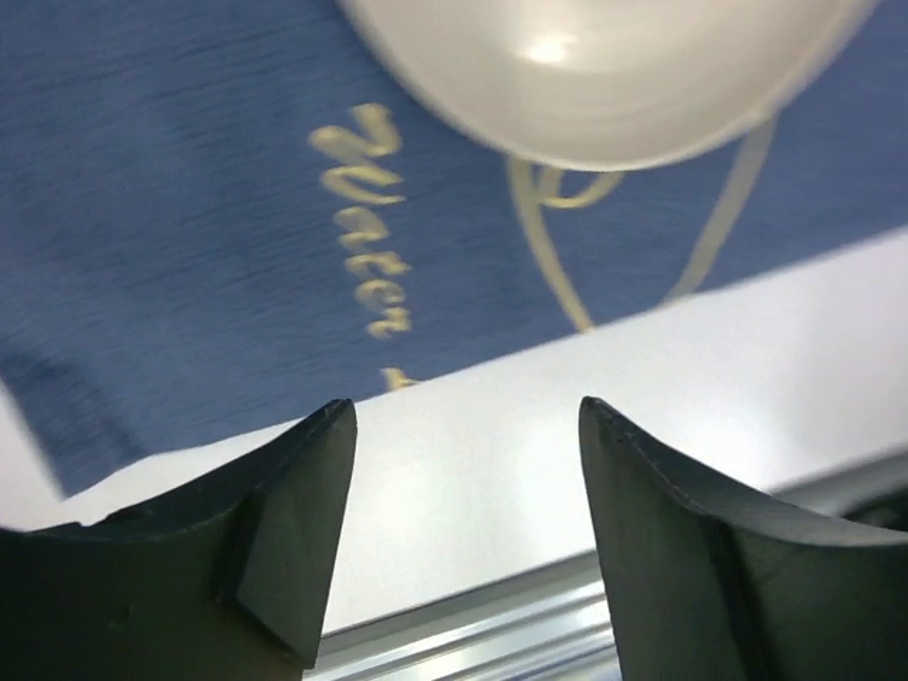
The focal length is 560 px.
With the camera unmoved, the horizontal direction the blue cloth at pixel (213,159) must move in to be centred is right.
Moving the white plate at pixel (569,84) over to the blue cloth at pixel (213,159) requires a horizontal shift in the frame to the left.
